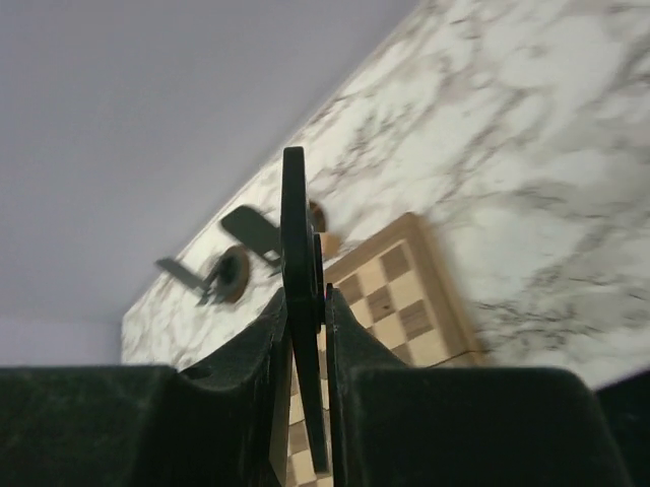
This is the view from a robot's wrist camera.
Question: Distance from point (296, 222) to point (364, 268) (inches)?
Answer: roughly 12.0 in

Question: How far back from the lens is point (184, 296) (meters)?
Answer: roughly 0.748 m

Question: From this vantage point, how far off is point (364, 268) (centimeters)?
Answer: roughly 41.6 cm

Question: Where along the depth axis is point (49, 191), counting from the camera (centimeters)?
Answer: roughly 60.0 cm

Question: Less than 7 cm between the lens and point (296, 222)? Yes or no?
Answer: no

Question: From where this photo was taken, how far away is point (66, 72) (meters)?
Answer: roughly 0.457 m

